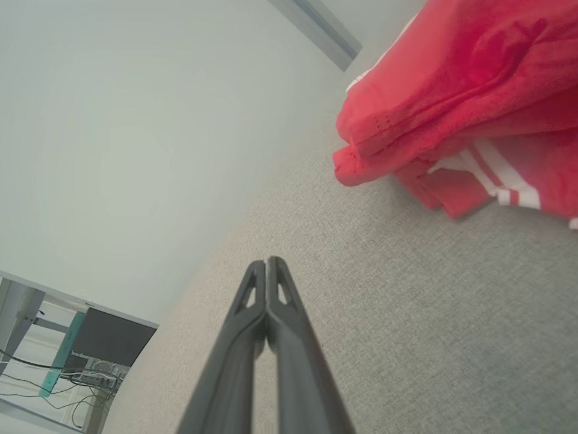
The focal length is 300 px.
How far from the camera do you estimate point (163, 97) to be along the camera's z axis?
0.67 m

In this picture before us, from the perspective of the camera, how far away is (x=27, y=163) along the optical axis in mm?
649

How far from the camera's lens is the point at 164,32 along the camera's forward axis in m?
0.62

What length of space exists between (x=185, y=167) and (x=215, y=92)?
7.55 inches

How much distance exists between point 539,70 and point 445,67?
1.36 inches

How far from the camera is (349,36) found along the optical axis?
690 millimetres

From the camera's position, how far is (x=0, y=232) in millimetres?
697

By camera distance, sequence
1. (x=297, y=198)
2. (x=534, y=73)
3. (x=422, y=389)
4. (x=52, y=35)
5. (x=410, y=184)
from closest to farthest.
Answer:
(x=534, y=73)
(x=422, y=389)
(x=410, y=184)
(x=297, y=198)
(x=52, y=35)

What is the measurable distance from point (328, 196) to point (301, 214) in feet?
0.12

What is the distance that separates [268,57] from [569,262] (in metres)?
0.68

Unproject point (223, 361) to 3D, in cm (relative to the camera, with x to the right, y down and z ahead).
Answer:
(-1.5, 3.2, 6.3)

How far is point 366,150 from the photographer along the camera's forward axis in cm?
15.3

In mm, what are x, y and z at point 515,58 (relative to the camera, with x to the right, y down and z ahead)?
(92, -64, 129)

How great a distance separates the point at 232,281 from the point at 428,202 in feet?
0.83

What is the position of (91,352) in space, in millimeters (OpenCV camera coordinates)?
(-877, 600, 1197)

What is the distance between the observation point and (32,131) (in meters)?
0.62

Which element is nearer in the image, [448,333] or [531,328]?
[531,328]

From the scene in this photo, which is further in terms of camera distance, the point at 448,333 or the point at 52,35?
the point at 52,35

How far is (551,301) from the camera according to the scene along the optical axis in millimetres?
126

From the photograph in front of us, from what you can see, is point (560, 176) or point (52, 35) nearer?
point (560, 176)

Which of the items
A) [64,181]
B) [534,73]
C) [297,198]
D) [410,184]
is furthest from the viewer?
[64,181]

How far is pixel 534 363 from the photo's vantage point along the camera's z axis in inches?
4.76

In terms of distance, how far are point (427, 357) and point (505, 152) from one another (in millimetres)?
115
